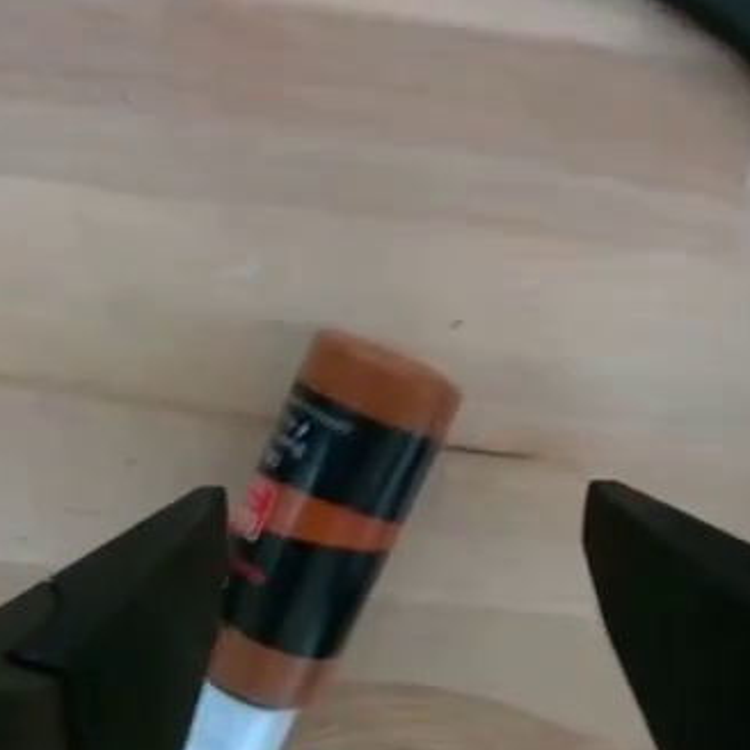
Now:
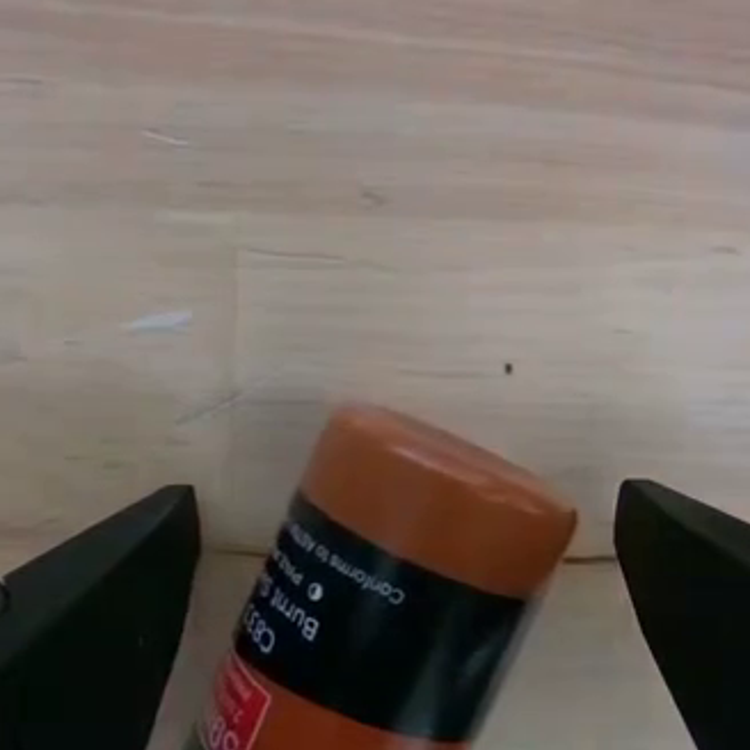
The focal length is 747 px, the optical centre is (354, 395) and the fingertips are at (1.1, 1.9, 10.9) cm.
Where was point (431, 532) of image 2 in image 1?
[372, 399]
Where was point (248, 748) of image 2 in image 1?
[263, 520]
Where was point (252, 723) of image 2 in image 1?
[265, 507]
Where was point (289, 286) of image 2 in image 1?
[317, 258]
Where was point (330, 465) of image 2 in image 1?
[315, 360]
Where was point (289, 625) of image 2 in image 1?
[289, 450]
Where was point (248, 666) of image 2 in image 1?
[262, 475]
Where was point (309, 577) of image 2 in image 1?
[300, 422]
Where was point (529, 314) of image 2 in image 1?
[471, 289]
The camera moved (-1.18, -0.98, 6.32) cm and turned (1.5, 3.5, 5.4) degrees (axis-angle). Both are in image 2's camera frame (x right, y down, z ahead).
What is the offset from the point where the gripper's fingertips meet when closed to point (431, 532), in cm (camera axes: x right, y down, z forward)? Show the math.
Match in image 1: (372, 399)
Lens distortion: small
With the camera's turn undone = (372, 399) rotated by (-1.5, -3.5, -5.4) degrees = (328, 419)
Shift in y = 419 - 532 = -113 px
Pixels from centre = 419 - 395 = 24 px
Depth = (focal length * move down - pixels from centre * move ahead) / shift = (747 * (-0.98) - 24 * 6.32) / (-113) = (-732.06 - 151.68) / (-113) = -883.74 / (-113) = 7.8 cm
Right of the camera = (x - centre x) * depth / focal length = (431 - 354) * 7.8 / 747 = 0.8 cm
Down from the camera = (y - centre y) * depth / focal length = (532 - 395) * 7.8 / 747 = 1.4 cm
Offset = (right, down, depth) - fingertips = (0.8, 1.4, 7.8) - (1.1, 1.9, 10.9) = (-0.3, -0.5, -3.1) cm
Would closing now pinch that exact spot? maybe
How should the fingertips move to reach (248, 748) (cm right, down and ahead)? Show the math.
Match in image 1: (263, 520)
Lens distortion: small
With the camera's turn undone = (263, 520) rotated by (-1.5, -3.5, -5.4) degrees = (229, 552)
Shift in y = 552 - 748 = -196 px
Pixels from centre = 552 - 395 = 157 px
Depth = (focal length * move down - pixels from centre * move ahead) / shift = (747 * (-0.98) - 157 * 6.32) / (-196) = (-732.06 - 992.24) / (-196) = -1724.3 / (-196) = 8.8 cm
Right of the camera = (x - centre x) * depth / focal length = (248 - 354) * 8.8 / 747 = -1.2 cm
Down from the camera = (y - centre y) * depth / focal length = (748 - 395) * 8.8 / 747 = 4.2 cm
Offset = (right, down, depth) - fingertips = (-1.2, 4.2, 8.8) - (1.1, 1.9, 10.9) = (-2.3, 2.3, -2.1) cm
Would closing now pinch that exact spot? maybe
